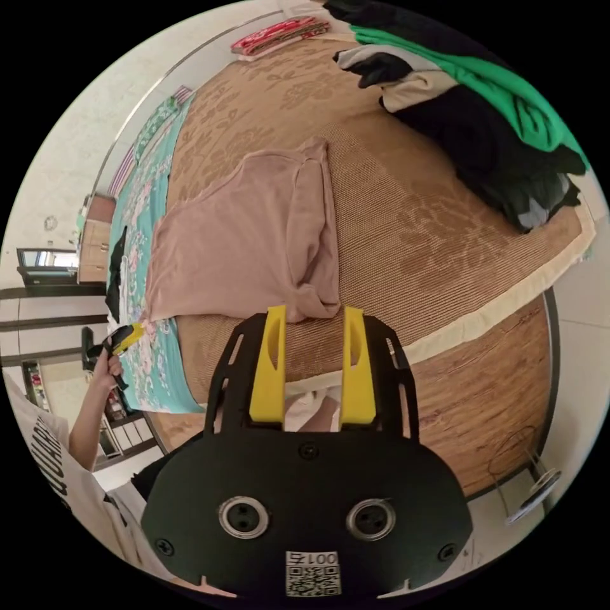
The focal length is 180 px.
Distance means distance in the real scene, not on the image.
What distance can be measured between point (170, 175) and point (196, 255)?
0.546 m

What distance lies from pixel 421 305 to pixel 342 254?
124 mm

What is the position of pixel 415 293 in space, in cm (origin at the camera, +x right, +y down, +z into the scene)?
(13.4, -2.2, 19.7)

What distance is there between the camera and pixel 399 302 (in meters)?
0.205

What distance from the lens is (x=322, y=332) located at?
24.1cm

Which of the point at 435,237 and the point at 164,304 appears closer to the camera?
the point at 435,237

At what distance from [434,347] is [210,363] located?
0.381 meters

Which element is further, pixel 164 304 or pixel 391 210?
pixel 164 304

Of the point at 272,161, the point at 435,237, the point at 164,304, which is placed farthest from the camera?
the point at 164,304

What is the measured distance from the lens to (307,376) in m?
0.250

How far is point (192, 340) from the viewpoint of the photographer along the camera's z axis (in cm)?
34.0

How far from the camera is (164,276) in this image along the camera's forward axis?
1.332 ft

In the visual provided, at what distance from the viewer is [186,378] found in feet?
1.141

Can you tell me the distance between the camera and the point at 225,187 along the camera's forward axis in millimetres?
331

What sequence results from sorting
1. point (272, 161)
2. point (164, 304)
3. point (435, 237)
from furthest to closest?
point (164, 304) → point (272, 161) → point (435, 237)

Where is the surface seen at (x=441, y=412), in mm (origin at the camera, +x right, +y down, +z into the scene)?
(690, 520, 671)

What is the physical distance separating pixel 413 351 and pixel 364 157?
306 mm

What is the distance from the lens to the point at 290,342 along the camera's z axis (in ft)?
0.838

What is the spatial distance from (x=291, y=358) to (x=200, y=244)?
0.322m

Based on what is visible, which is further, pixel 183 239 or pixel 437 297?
pixel 183 239

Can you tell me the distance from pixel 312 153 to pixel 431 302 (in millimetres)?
317

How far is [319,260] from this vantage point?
0.245m

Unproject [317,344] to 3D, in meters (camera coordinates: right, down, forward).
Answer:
(0.014, 0.046, 0.244)
